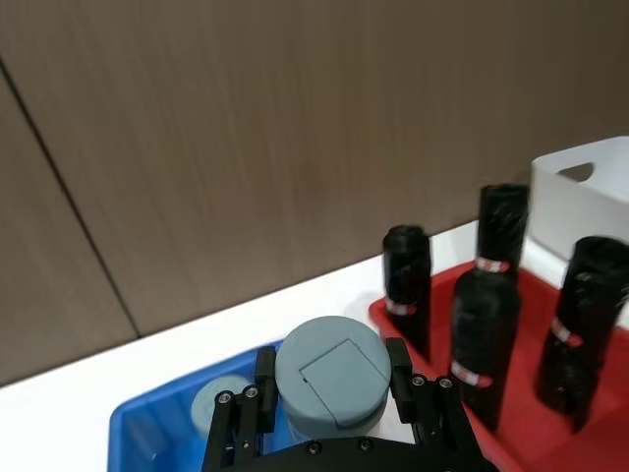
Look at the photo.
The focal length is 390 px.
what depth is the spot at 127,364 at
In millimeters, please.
Somewhere near 455 mm.
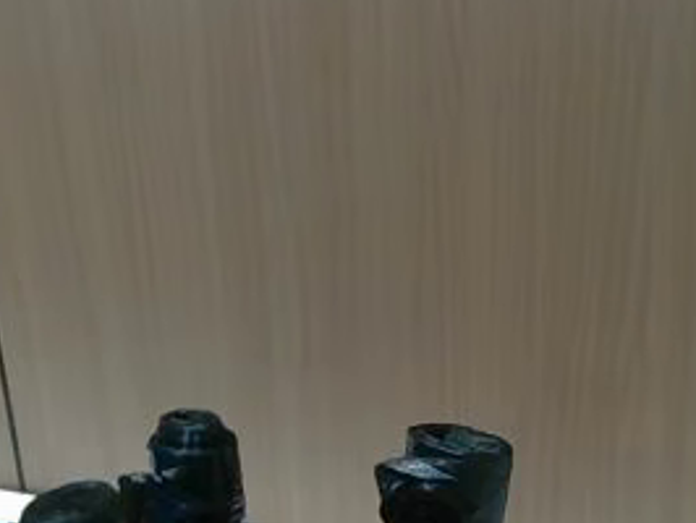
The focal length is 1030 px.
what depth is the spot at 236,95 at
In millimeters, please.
Somewhere near 632 mm.
